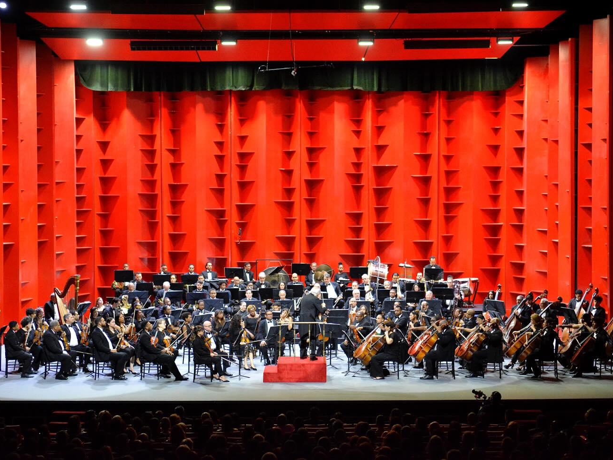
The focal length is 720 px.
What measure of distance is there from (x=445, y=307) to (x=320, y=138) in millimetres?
7937

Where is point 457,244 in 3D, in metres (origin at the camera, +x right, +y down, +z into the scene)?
(4.59, 0.45, 21.90)

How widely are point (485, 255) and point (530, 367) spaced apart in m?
8.51

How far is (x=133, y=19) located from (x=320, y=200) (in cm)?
838

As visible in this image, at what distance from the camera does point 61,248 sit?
19.8 metres

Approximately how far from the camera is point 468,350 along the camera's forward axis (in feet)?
43.6

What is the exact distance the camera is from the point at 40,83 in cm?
1919

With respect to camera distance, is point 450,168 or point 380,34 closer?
point 380,34

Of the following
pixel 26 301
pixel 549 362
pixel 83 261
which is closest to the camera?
pixel 549 362

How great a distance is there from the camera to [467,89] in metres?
21.2

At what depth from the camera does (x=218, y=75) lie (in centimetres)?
2119

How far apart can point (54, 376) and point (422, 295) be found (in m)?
7.89

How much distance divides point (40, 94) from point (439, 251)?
12.2 meters

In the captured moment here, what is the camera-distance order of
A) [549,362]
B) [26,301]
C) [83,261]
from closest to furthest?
[549,362], [26,301], [83,261]

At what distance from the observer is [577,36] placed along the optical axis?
17752mm

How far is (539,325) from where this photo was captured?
1319 cm

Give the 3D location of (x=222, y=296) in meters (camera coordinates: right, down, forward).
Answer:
(-1.93, 1.51, 16.46)

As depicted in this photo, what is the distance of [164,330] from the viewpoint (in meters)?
13.5

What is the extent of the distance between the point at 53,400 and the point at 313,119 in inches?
513

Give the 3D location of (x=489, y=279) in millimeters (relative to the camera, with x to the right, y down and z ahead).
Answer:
(5526, 1504, 21645)

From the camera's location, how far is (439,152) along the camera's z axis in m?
21.8

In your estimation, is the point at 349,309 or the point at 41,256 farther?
the point at 41,256

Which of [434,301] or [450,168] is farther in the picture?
[450,168]
